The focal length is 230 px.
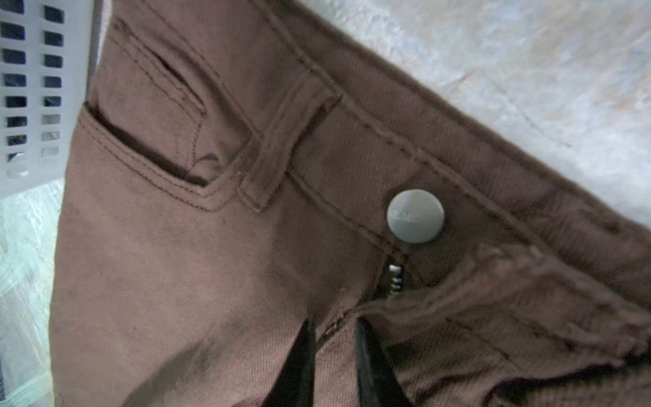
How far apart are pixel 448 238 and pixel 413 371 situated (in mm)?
47

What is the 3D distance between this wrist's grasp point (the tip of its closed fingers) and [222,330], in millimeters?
64

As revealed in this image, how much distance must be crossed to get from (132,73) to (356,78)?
109mm

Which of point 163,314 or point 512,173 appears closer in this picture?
point 512,173

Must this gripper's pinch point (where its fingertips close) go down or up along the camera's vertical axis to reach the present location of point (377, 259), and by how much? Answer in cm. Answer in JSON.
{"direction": "up", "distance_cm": 2.9}

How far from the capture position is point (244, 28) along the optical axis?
89mm

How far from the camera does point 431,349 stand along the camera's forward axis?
0.081 metres

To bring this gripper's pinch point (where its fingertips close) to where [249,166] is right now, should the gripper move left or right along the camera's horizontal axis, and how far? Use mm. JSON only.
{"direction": "left", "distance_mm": 35}

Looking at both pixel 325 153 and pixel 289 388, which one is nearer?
pixel 289 388

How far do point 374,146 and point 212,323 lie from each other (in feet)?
0.386

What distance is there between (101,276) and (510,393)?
0.212 meters

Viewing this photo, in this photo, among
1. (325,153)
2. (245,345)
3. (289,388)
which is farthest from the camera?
(245,345)

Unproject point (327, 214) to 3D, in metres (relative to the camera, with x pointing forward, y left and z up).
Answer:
(0.091, 0.003, -0.005)

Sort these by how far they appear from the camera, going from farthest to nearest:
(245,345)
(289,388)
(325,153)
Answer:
(245,345), (325,153), (289,388)

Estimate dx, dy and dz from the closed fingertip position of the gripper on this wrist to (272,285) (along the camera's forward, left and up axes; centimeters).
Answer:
(1.1, 2.8, 1.4)

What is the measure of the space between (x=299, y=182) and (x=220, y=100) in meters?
0.047

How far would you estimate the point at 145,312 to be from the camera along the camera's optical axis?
13.3cm

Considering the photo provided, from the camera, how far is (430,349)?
0.082 m

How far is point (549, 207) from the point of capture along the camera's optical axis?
0.068 metres

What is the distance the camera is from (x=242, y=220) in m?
0.104

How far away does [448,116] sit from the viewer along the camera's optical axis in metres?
0.074

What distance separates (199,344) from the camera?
12.4cm

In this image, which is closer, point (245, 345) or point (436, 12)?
point (436, 12)

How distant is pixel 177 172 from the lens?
4.26 inches

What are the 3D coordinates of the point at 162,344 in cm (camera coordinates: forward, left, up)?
(13.4, 10.1, -7.9)

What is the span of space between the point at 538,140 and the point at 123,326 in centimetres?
22.6

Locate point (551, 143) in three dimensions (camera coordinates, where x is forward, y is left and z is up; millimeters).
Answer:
(67, -63, 16)
